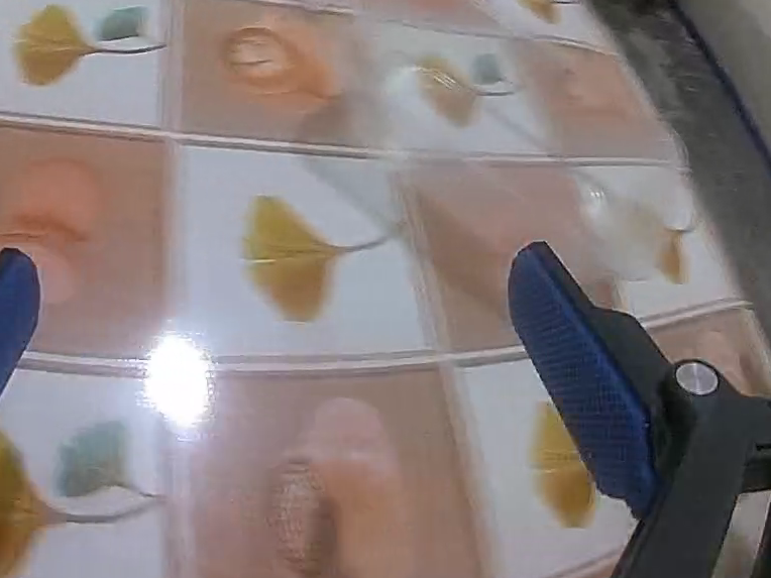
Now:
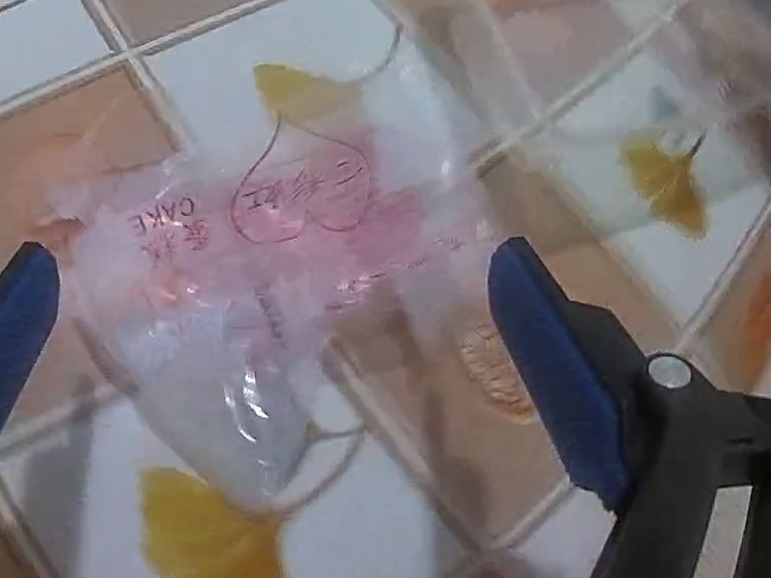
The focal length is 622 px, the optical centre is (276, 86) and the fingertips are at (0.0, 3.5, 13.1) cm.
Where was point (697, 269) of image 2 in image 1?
[548, 553]
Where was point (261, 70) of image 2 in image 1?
[265, 201]
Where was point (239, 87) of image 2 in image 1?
[239, 204]
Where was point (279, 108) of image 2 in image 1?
[259, 237]
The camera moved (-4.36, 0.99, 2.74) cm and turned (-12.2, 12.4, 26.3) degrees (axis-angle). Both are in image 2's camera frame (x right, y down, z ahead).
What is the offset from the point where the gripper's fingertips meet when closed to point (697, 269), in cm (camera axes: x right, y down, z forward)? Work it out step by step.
In image 1: (548, 553)
Lens distortion: too large to triangulate
Estimated depth ≈ 19.2 cm
Right of the camera ≈ 16.3 cm
Down from the camera ≈ 7.1 cm
From the fingertips = (right, down, depth) − fingertips = (16.3, 7.1, 19.2) − (0.0, 3.5, 13.1) = (16.3, 3.6, 6.1) cm
Would closing now pinch that exact spot? no
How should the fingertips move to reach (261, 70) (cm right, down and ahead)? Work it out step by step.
In image 1: (265, 201)
Lens distortion: small
With the camera's turn undone = (265, 201) rotated by (12.2, -12.4, -26.3) degrees = (156, 96)
Disparity in x = 156 − 261 = -105 px
Pixels from centre = 156 − 276 = -120 px
Depth = (focal length × move right − pixels from centre × move ahead) ÷ disparity = (622 × (-4.36) − (-120) × 2.74) ÷ (-105) = (-2711.92 − (-328.8)) ÷ (-105) = -2383.12 ÷ (-105) = 22.7 cm
Right of the camera = (x − centre x) × depth ÷ focal length = (261 − 276) × 22.7 ÷ 622 = -0.5 cm
Down from the camera = (y − centre y) × depth ÷ focal length = (70 − 86) × 22.7 ÷ 622 = -0.6 cm
From the fingertips = (right, down, depth) − fingertips = (-0.5, -0.6, 22.7) − (0.0, 3.5, 13.1) = (-0.5, -4.1, 9.6) cm
Would closing now pinch that exact spot? no
